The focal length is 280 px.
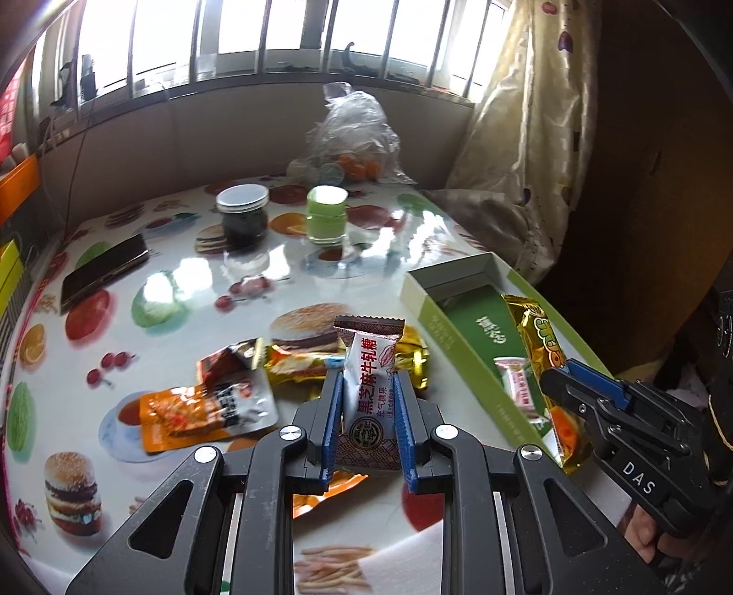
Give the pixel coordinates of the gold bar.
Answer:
(544, 343)

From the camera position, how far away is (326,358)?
0.220 meters

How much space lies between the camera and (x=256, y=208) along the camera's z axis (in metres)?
0.320

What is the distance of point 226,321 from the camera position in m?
0.256

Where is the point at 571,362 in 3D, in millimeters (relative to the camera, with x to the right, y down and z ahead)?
(141, 38, 151)

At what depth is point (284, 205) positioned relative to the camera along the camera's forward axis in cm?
43.0

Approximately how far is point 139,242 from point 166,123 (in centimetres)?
27.7

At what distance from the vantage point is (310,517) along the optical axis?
15.4cm

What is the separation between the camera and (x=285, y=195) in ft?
1.487

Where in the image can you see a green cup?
[326, 213]

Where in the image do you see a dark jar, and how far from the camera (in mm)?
(241, 215), 321 mm

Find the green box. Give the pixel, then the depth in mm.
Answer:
[440, 321], 257 mm

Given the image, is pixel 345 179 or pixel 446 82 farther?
pixel 446 82

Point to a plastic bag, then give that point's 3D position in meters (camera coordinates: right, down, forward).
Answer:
(353, 137), at (-0.019, -0.302, 0.436)

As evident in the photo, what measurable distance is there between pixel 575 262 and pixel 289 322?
36.94 inches

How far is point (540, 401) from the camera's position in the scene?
0.232m

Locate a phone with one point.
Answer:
(103, 272)

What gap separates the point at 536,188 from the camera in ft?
1.815

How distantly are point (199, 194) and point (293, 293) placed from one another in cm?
33.4

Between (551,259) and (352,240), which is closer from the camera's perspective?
(352,240)

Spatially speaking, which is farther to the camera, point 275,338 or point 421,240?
point 421,240

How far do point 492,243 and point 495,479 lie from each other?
68.8 cm

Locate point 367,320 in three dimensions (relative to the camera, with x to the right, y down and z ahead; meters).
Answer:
(0.002, 0.006, 0.134)
